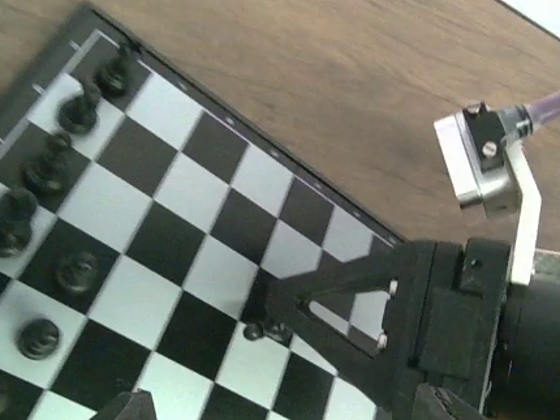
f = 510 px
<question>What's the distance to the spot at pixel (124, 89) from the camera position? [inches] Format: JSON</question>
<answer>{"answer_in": 10.0}</answer>
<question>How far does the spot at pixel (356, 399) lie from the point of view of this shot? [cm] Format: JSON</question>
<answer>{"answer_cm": 27.0}</answer>
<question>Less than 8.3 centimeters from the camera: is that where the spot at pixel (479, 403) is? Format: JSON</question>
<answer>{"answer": false}</answer>
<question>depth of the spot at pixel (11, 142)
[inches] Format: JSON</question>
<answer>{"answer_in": 8.5}</answer>
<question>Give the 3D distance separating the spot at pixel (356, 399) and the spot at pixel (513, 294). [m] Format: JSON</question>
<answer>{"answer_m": 0.124}</answer>
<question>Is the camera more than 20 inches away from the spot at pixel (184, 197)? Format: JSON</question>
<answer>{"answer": false}</answer>
